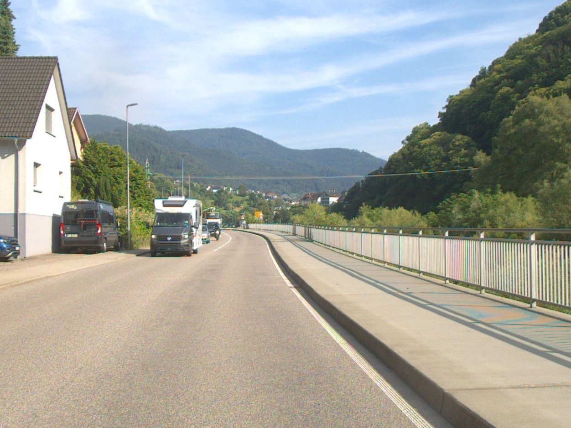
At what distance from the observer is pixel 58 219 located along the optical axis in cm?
3687

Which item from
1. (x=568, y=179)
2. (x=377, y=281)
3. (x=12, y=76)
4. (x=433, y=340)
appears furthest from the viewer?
(x=568, y=179)

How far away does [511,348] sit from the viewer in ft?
27.0

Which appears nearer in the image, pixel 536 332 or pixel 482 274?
pixel 536 332

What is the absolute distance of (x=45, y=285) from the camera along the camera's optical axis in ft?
60.1

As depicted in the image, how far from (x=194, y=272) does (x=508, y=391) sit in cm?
1835

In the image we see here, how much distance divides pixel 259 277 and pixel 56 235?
17945 mm

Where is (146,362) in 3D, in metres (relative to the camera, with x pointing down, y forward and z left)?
(1.61, 8.30, 1.58)

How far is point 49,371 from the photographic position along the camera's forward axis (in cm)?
754

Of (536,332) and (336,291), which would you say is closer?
(536,332)

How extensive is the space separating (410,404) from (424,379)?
1.91 ft

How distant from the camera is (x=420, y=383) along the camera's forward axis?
721 cm

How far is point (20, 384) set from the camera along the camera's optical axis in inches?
273

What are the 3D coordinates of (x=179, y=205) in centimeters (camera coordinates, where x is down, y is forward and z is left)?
(-43, 3819, 553)

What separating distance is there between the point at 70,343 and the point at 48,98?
1104 inches

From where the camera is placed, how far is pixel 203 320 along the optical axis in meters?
12.1

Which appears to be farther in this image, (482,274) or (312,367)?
(482,274)

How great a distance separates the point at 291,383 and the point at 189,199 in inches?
1263

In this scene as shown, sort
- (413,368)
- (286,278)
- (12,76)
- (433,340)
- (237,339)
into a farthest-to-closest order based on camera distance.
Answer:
1. (12,76)
2. (286,278)
3. (237,339)
4. (433,340)
5. (413,368)

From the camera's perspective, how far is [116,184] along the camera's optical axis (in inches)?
2622

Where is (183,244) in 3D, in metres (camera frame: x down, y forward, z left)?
(1.44, 36.10, 5.03)

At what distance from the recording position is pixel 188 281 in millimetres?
19999

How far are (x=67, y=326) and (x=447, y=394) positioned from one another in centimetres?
664
